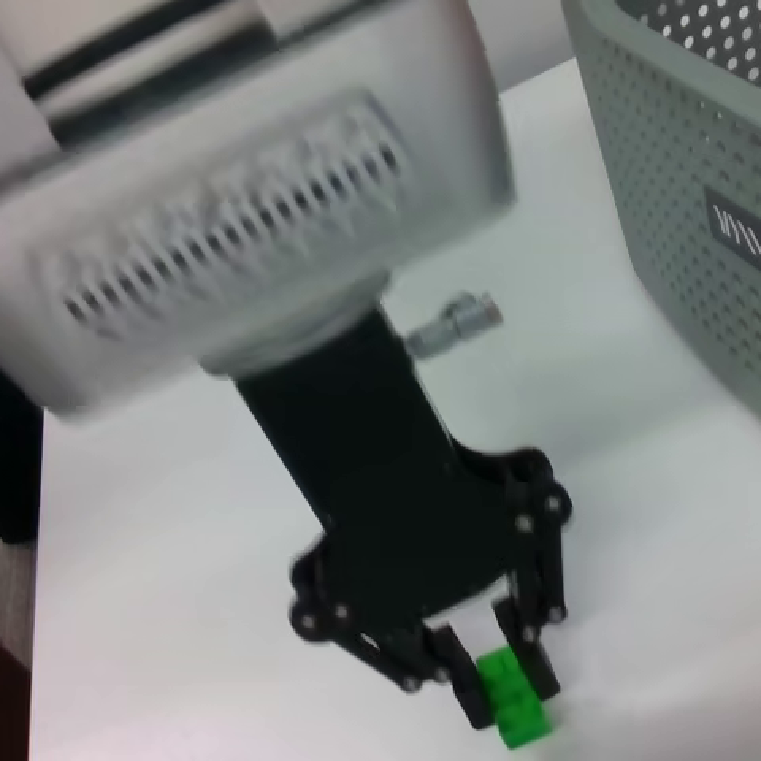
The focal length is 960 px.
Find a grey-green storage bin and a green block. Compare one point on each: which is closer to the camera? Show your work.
Grey-green storage bin: pixel (704, 87), depth ≈ 27.4 cm
Green block: pixel (517, 709), depth ≈ 30.6 cm
Compare the depths: 27.4 < 30.6
Closer to the camera: grey-green storage bin
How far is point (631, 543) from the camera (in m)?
0.356
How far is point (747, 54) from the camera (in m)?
0.459
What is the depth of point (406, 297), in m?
0.522
